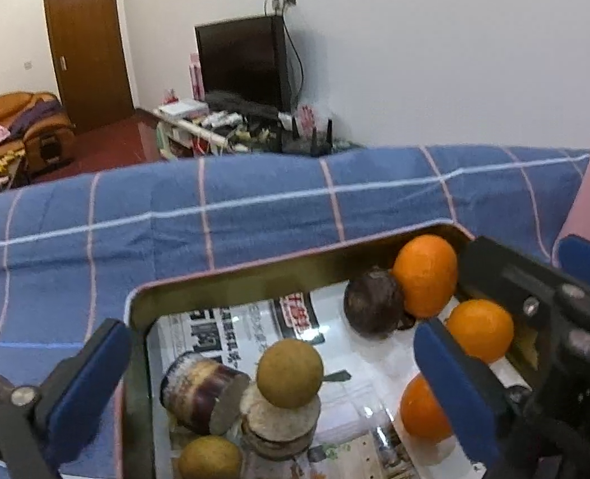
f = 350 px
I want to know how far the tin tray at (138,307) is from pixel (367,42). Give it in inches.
49.8 inches
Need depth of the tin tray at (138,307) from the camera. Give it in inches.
6.5 inches
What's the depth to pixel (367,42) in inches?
43.7 inches
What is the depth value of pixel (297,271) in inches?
7.7 inches
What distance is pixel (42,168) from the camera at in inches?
95.6 inches
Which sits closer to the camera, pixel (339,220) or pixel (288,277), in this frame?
pixel (288,277)
